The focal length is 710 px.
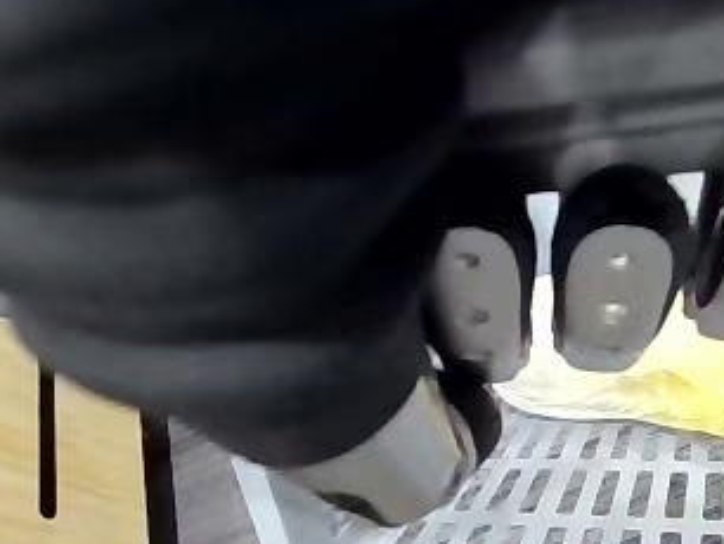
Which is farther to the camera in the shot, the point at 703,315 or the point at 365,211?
the point at 703,315

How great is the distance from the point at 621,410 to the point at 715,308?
0.281 metres

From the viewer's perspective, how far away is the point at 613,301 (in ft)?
0.303

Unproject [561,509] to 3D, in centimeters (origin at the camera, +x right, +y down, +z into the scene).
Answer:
(8.8, 10.5, 29.9)

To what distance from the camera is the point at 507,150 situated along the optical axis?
0.080 meters

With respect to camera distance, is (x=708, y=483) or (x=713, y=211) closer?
(x=713, y=211)

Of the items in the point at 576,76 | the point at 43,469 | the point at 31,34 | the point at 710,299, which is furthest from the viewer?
the point at 43,469

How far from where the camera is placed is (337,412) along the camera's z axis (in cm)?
7.4

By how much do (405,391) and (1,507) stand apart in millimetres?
661

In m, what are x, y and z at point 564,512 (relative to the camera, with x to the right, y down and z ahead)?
(0.089, 0.105, 0.297)

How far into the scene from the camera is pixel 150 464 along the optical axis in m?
0.823

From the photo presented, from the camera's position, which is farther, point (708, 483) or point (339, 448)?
point (708, 483)

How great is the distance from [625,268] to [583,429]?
0.295 meters

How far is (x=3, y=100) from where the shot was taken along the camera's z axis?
0.161 feet

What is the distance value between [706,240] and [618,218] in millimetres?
19

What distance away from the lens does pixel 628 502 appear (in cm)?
29.4

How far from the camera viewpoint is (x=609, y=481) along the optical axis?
311 millimetres

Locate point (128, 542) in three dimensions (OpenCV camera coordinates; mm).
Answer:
(-234, 274, 733)

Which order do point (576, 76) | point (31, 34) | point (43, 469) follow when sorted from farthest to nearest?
point (43, 469) → point (576, 76) → point (31, 34)

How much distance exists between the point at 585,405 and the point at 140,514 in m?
0.559

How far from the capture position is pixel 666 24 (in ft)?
0.208

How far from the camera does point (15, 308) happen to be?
6.6 cm

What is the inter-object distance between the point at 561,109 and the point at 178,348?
0.042 m
